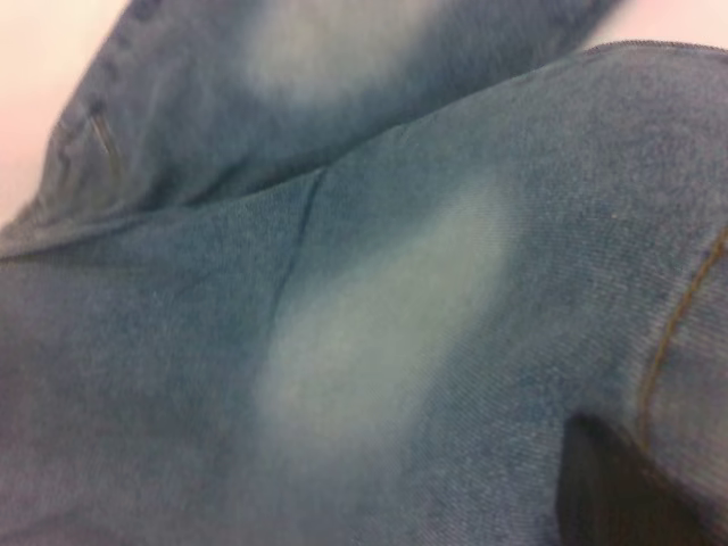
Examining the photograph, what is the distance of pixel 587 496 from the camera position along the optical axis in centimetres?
9.7

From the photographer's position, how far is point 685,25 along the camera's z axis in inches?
12.02

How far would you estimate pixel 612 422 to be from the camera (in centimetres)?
11.3

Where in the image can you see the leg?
(375,330)

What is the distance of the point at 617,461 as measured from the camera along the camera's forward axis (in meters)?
0.104
